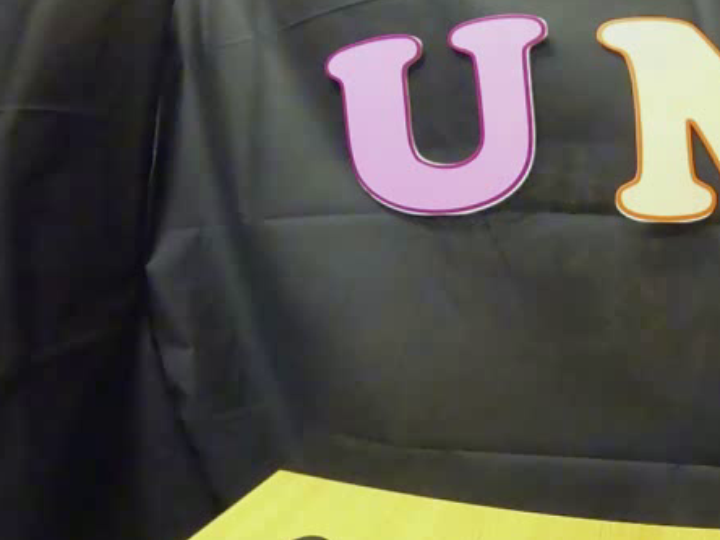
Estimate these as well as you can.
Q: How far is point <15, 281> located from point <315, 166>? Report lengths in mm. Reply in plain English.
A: The Euclidean distance from point <15, 281> to point <315, 166> measures 490 millimetres.
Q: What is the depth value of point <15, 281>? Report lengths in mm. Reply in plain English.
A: From the viewpoint of this photo, point <15, 281> is 701 millimetres away.
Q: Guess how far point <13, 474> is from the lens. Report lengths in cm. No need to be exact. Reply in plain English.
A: Point <13, 474> appears at a camera distance of 64 centimetres.
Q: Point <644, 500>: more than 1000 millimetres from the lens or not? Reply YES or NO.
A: NO
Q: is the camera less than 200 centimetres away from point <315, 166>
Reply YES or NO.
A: YES
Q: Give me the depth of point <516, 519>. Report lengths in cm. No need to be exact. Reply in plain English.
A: In this image, the depth of point <516, 519> is roughly 48 centimetres.
